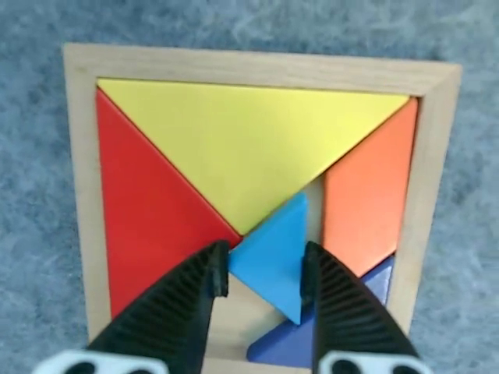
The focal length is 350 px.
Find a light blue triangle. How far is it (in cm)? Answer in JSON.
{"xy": [266, 261], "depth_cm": 11.5}
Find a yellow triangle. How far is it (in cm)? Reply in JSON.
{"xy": [248, 146], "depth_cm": 11.4}
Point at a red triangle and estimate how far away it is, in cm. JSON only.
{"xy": [158, 218], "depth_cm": 12.4}
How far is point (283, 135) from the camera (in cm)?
11.2
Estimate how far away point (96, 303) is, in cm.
13.7
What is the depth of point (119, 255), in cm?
13.0
